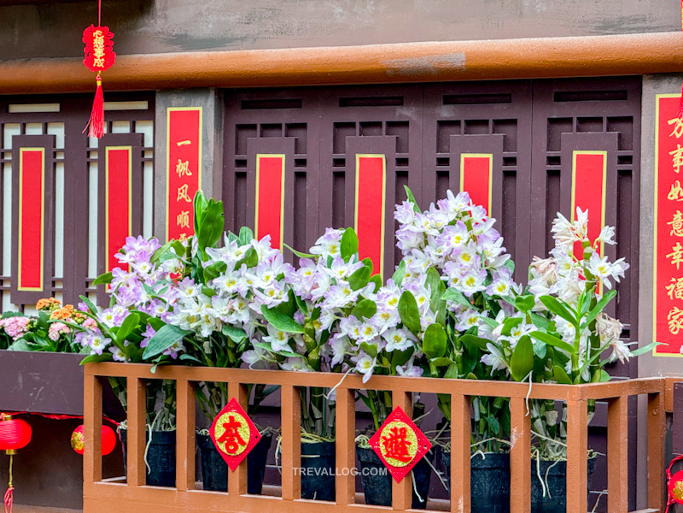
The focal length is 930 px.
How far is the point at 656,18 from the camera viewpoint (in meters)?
3.54

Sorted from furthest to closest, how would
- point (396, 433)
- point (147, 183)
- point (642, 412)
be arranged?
point (147, 183) > point (642, 412) > point (396, 433)

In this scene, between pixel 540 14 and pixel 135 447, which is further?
pixel 540 14

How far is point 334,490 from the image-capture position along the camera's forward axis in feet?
9.69

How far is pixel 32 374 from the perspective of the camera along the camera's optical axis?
3.75 m

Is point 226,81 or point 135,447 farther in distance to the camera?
point 226,81

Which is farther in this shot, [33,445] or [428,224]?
[33,445]

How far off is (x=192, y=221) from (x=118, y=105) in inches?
26.8

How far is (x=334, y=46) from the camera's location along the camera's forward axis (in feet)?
12.8

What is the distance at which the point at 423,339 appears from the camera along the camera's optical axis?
2.75 meters

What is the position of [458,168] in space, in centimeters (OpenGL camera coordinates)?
(48, 36, -378)

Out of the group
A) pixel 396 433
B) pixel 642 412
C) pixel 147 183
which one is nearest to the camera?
pixel 396 433

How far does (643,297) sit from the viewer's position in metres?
3.52

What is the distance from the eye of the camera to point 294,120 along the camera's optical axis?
13.1ft

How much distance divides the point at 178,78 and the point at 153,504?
6.09 feet

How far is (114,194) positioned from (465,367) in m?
2.08

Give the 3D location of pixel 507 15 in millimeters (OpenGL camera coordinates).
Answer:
(665, 962, -3727)

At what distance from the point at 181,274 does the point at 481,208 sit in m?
1.03

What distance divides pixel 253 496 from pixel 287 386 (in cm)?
37

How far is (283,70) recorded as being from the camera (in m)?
3.90

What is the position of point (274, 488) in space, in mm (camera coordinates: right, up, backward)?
(-238, -823, -3305)

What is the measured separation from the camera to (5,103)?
440cm

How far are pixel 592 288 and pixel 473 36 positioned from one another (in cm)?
141
